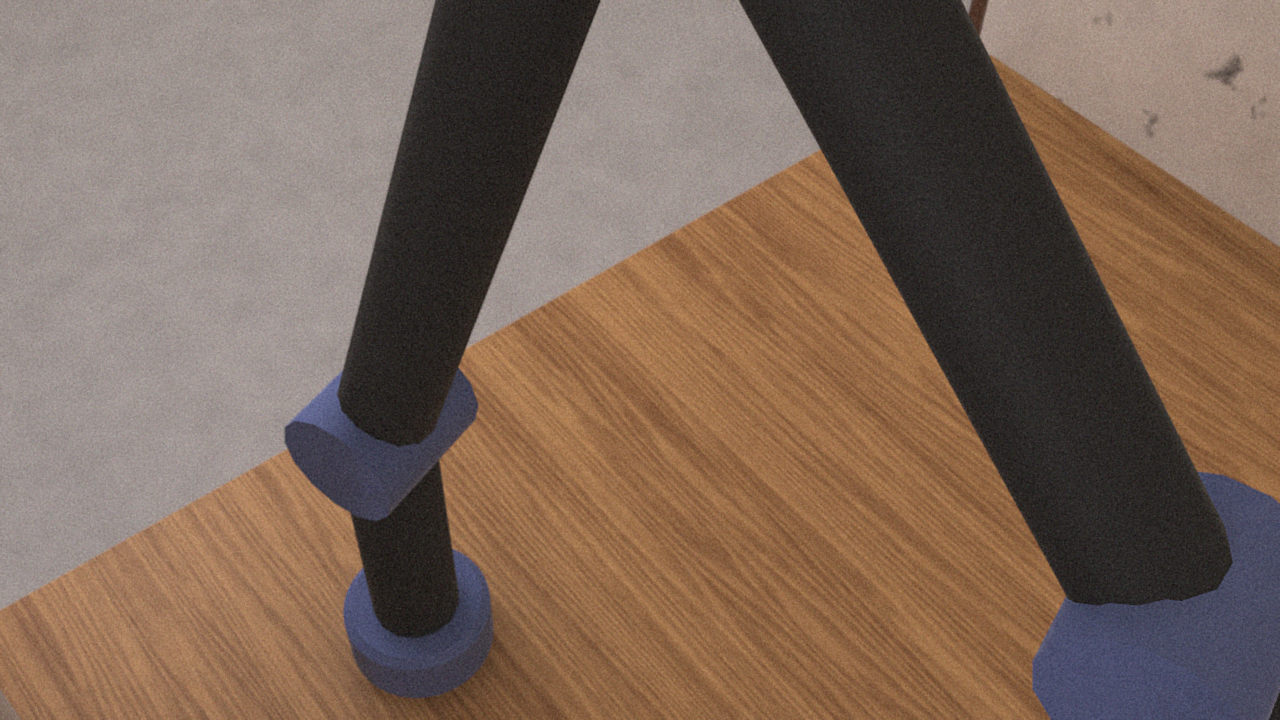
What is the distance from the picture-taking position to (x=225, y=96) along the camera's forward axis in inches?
77.03

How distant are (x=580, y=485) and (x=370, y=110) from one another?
4.191ft

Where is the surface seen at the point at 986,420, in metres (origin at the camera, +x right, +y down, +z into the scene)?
(0.079, 0.014, 0.331)

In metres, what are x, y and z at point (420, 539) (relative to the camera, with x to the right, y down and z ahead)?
(-0.093, 0.076, 0.618)

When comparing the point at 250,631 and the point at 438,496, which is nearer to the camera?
the point at 438,496

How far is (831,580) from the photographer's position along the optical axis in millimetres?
741

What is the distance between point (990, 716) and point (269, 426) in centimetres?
107.5

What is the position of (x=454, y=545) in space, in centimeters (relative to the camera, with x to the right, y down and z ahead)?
(-9.6, 9.6, 75.0)

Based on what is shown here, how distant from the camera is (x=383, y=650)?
671 millimetres

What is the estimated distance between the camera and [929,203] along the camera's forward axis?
0.305 m

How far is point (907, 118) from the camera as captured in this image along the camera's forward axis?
29.8 cm

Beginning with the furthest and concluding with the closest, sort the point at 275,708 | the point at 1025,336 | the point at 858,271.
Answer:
the point at 858,271 > the point at 275,708 > the point at 1025,336

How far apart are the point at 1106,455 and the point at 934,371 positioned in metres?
0.514

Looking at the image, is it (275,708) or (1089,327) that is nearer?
(1089,327)

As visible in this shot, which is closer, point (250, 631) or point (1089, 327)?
point (1089, 327)

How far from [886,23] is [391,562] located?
40.1 centimetres

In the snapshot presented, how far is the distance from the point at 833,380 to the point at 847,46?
0.542 meters

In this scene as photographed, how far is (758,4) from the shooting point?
0.984 ft

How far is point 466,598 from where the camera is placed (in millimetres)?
690

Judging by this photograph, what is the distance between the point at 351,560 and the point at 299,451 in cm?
18.1

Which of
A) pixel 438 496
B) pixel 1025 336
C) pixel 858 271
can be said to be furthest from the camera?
pixel 858 271

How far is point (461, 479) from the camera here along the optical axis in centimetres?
77.7

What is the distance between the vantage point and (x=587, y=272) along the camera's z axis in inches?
69.16
